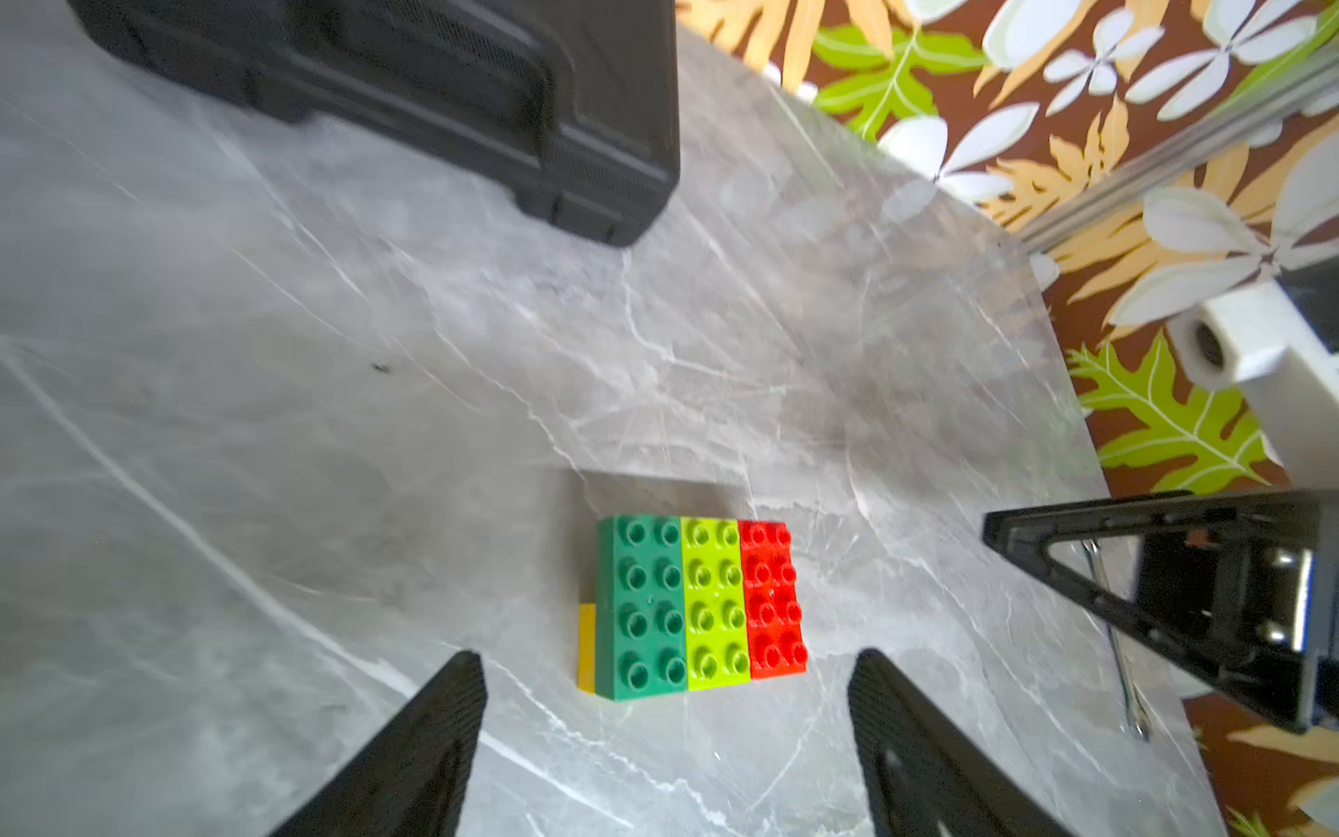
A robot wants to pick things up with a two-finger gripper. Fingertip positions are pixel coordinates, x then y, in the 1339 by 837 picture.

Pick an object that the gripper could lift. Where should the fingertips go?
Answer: [[679, 504], [689, 709]]

